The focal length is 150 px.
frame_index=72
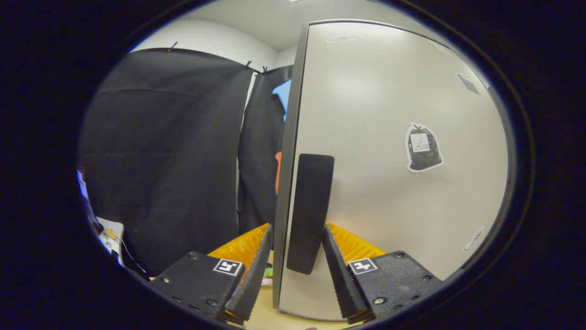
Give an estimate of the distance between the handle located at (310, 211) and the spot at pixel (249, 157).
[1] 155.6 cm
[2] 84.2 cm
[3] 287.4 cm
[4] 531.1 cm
[2] 84.2 cm
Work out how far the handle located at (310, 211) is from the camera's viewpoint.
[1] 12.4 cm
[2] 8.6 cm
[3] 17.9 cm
[1] 12.4 cm
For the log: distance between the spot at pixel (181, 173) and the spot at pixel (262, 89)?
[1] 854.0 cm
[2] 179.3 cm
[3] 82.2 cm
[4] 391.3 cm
[3] 82.2 cm
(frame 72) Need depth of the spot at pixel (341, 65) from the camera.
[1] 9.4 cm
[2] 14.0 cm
[2] 14.0 cm
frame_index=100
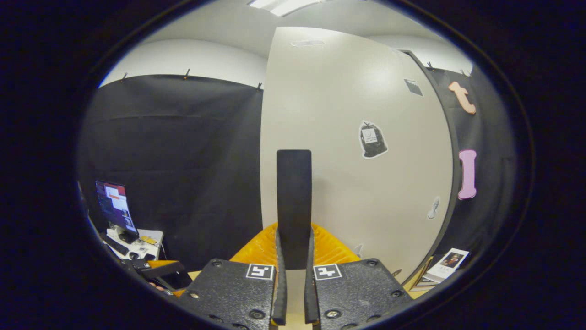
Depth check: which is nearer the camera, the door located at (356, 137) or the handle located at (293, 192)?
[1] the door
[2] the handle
[2] the handle
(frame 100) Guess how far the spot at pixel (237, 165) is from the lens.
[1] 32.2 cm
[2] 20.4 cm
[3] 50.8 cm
[3] 50.8 cm
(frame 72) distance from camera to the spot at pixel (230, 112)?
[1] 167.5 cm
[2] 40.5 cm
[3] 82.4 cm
[3] 82.4 cm
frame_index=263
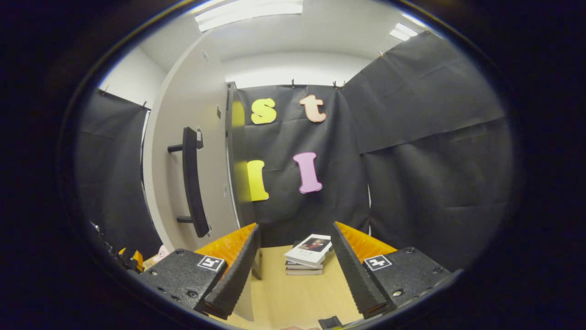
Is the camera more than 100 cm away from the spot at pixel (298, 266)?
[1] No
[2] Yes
[1] No
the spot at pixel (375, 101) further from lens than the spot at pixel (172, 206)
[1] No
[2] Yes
[2] Yes
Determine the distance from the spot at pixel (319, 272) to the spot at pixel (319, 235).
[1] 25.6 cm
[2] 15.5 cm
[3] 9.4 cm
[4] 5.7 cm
[1] 25.6 cm
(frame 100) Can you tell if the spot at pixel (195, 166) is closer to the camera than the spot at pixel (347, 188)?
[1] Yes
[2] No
[2] No
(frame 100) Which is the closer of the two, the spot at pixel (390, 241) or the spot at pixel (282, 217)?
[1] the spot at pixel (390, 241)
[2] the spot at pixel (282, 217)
[2] the spot at pixel (282, 217)
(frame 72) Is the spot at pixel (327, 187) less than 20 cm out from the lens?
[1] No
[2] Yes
[2] Yes
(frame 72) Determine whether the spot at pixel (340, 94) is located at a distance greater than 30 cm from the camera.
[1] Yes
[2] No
[2] No
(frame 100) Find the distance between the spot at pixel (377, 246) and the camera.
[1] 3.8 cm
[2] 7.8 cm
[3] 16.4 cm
[3] 16.4 cm
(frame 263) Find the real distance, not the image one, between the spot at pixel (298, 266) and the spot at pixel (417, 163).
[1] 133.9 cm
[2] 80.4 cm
[2] 80.4 cm
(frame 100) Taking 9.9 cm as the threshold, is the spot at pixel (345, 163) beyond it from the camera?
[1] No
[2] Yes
[2] Yes
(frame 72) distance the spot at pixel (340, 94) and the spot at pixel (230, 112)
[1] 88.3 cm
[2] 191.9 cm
[1] 88.3 cm
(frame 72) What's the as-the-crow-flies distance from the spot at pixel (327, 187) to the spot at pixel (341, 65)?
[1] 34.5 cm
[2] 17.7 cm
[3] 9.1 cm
[2] 17.7 cm
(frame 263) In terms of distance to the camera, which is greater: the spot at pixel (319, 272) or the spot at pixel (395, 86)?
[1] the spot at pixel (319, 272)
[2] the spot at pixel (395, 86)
[2] the spot at pixel (395, 86)
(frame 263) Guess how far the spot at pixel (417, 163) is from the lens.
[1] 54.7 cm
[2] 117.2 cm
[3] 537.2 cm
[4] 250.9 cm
[1] 54.7 cm
